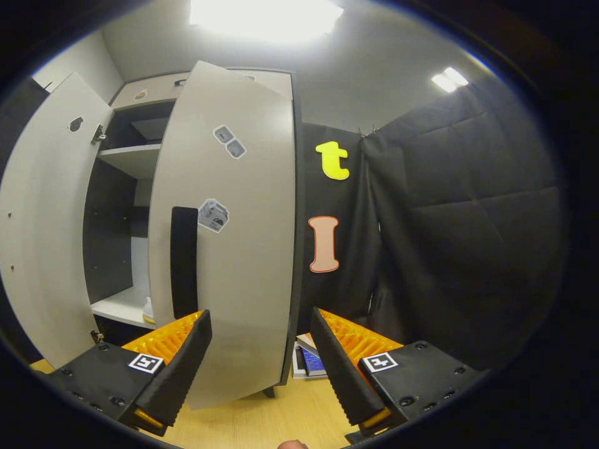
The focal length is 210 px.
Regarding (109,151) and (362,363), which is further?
(109,151)

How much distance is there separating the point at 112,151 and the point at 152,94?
205 mm

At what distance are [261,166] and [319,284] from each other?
0.771 meters

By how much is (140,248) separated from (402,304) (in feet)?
3.727

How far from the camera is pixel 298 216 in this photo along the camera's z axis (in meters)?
0.368

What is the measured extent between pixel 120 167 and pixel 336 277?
104.2 centimetres

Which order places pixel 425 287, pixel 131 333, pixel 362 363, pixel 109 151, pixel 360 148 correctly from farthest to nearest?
pixel 360 148 > pixel 425 287 > pixel 131 333 > pixel 109 151 > pixel 362 363

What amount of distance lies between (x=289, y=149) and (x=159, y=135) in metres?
0.482

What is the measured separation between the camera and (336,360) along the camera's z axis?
8.2cm

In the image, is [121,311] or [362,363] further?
[121,311]

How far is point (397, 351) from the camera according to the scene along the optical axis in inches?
2.75

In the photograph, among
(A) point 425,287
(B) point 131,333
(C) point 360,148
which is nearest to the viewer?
(B) point 131,333

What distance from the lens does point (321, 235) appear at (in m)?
0.955

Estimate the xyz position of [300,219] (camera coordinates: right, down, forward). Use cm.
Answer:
(0.2, -1.1, 37.0)

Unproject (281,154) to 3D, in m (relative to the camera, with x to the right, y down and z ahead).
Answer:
(-0.030, -0.148, 0.352)

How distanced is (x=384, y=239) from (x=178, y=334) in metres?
1.022

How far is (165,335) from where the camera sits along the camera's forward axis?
81mm

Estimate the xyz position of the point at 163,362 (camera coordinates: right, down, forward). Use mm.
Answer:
(-57, 72, 52)

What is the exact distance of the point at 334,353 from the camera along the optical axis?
88mm

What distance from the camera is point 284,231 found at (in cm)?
35.0

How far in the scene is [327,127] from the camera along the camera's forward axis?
3.537ft

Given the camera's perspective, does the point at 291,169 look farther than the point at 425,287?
No

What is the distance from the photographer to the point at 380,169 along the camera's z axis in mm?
986
